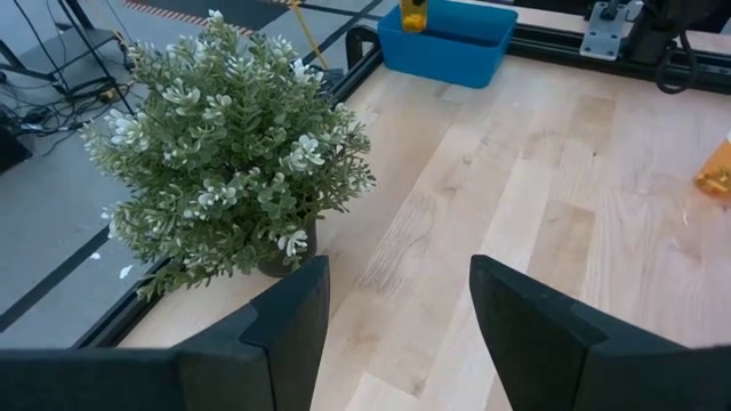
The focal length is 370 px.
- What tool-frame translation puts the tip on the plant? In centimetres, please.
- left by 9.4 cm; up by 0.9 cm; forward by 13.1 cm
